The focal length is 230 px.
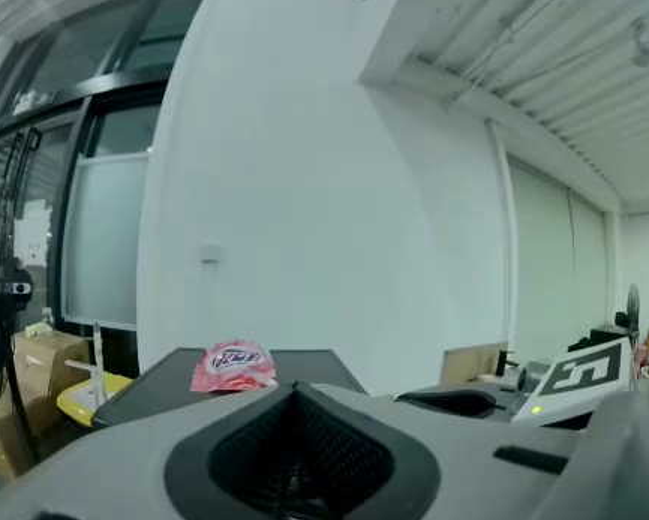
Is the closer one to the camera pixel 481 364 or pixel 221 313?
pixel 221 313

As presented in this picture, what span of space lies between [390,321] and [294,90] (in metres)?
1.434

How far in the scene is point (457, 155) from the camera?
1.436 meters

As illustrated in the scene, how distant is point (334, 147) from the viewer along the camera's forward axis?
1.201 meters

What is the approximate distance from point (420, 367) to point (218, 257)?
1301 millimetres

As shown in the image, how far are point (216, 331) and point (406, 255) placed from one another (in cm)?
108.7

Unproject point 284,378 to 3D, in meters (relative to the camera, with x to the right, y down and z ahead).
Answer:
(-0.105, 0.328, 0.571)

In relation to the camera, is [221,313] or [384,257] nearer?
[221,313]

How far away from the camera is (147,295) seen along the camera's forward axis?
2.914ft

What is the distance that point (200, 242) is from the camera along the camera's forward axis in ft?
3.268

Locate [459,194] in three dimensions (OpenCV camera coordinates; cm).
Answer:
(89.4, -43.4, 140.5)

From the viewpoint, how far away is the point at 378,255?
47.97 inches

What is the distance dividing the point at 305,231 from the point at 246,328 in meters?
0.565

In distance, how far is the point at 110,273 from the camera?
111.7 centimetres

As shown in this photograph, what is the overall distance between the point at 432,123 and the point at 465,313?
127.3 centimetres

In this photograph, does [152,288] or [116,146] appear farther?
[116,146]

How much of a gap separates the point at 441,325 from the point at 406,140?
3.774 feet

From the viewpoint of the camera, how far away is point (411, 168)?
1316 mm

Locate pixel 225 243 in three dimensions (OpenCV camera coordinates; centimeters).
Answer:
(-47.6, -8.4, 102.8)

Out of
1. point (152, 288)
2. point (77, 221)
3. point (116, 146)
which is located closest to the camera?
point (152, 288)

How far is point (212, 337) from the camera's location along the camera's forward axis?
97.9cm

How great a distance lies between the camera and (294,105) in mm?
1163

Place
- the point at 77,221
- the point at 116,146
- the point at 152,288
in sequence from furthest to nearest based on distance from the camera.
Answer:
the point at 116,146 > the point at 77,221 > the point at 152,288
